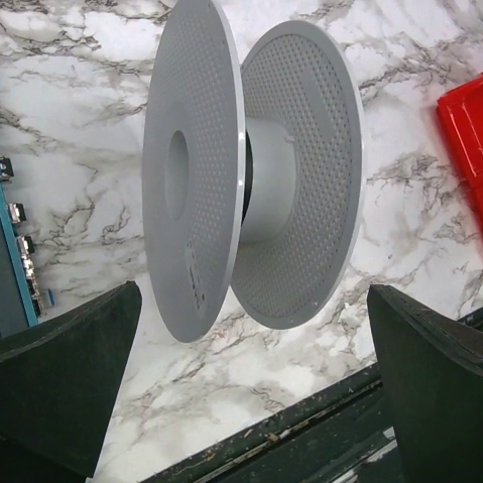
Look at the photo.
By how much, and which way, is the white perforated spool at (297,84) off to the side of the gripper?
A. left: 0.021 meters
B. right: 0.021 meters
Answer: B
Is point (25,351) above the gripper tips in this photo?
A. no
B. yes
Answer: A
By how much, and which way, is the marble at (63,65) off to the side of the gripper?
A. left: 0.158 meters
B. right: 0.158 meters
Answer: A
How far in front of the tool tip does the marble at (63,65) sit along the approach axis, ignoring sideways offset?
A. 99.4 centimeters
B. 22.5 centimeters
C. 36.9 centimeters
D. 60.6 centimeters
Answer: B
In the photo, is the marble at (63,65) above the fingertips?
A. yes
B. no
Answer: A
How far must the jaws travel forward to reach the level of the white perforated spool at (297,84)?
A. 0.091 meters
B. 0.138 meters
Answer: B
